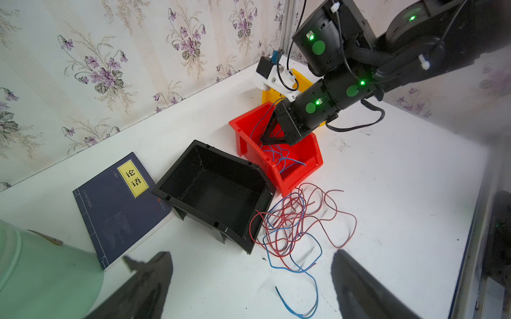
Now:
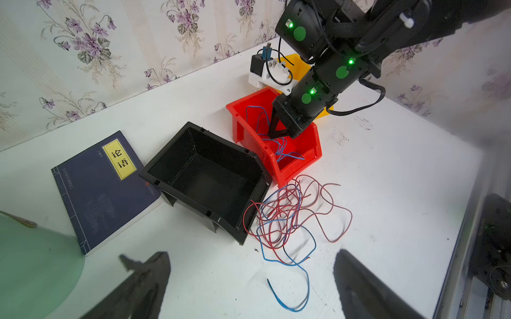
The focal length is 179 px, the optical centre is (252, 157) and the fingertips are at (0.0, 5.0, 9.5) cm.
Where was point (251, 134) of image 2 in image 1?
[253, 148]
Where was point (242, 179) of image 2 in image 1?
[247, 190]
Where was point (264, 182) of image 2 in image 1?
[268, 192]
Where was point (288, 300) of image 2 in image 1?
[297, 307]
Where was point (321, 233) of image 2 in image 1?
[327, 239]
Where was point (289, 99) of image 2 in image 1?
[293, 106]
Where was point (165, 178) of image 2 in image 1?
[175, 193]
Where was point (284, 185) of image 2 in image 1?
[287, 194]
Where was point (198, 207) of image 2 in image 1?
[206, 219]
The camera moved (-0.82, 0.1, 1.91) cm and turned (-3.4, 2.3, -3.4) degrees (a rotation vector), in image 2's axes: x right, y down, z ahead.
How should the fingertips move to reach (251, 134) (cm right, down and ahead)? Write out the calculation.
Match in image 1: (253, 148)
Lens distortion: small
Without the rotation = (253, 148) rotated by (3.4, -2.3, 3.4) degrees = (247, 137)
Parallax in x = 247 - 251 = -4 px, too small to triangulate
Depth by eye ~ 32.3 cm
Right of the camera ~ -0.1 cm
Down from the camera ~ -3.8 cm
Offset = (right, down, depth) - fingertips = (-0.1, -3.8, 32.3) - (0.0, 5.0, 9.5) = (-0.1, -8.8, 22.8) cm
Between the fingers? no
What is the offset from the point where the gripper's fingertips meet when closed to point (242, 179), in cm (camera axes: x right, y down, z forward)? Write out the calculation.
Match in image 1: (247, 190)
Lens distortion: small
Without the rotation = (247, 190) rotated by (3.4, -2.3, 3.4) degrees = (238, 179)
Parallax in x = 238 - 242 = -4 px, too small to triangulate
Depth by eye ~ 35.6 cm
Right of the camera ~ -1.9 cm
Down from the camera ~ 4.1 cm
Offset = (right, down, depth) - fingertips = (-1.9, 4.1, 35.6) - (0.0, 5.0, 9.5) = (-1.9, -0.9, 26.1) cm
Between the fingers? no
